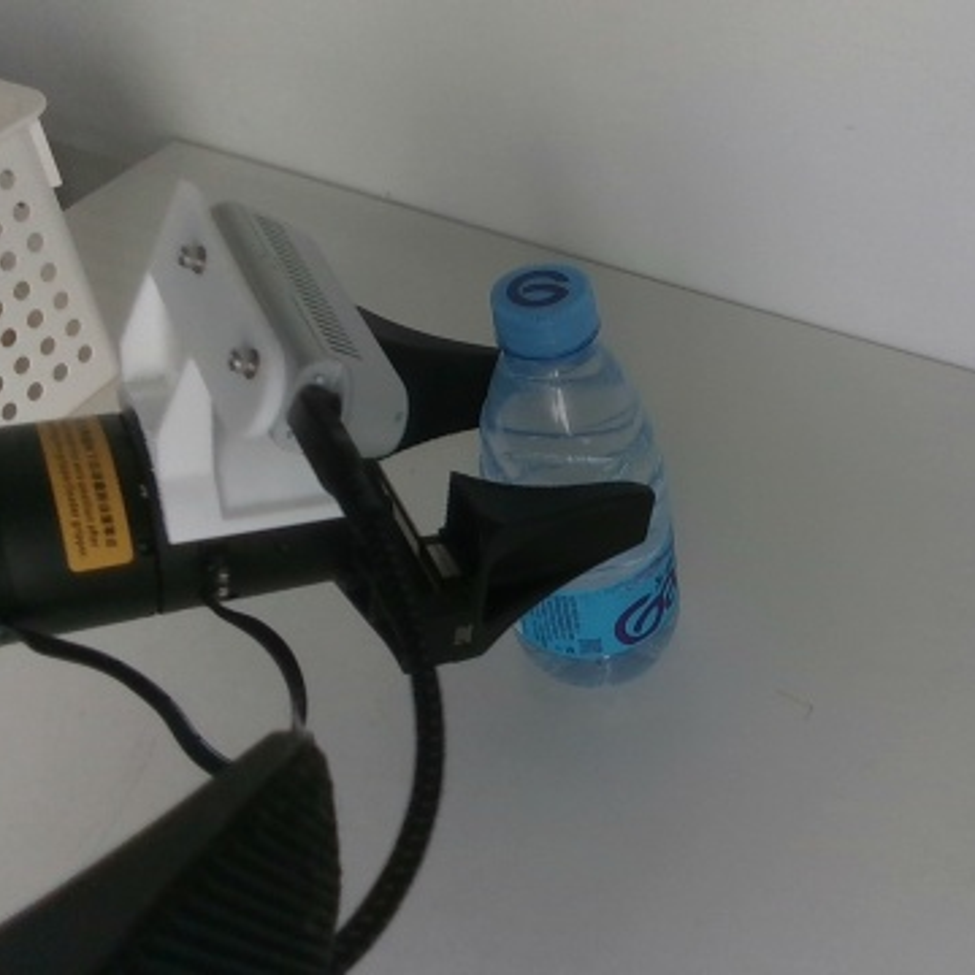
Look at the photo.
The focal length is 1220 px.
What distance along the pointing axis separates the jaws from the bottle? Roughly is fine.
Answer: ~26 centimeters
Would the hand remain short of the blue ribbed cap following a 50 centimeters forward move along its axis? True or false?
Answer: false
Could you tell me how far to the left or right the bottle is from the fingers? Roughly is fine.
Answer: left 3 centimeters
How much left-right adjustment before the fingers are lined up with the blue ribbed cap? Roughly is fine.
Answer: left 4 centimeters
